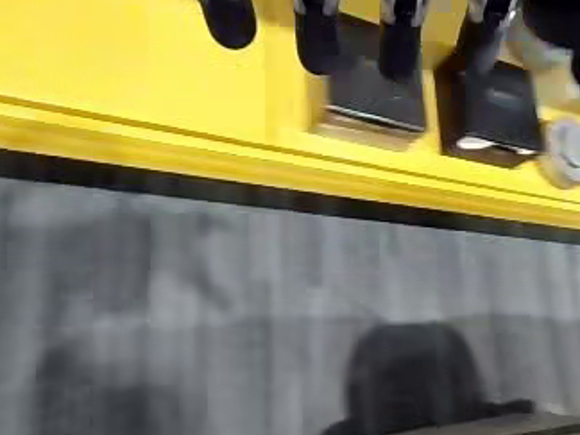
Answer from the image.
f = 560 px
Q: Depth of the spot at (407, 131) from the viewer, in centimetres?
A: 56.8 centimetres
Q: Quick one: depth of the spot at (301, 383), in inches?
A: 26.8 inches
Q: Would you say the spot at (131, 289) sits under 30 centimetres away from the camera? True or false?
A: false
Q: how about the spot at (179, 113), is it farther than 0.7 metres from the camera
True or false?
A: false
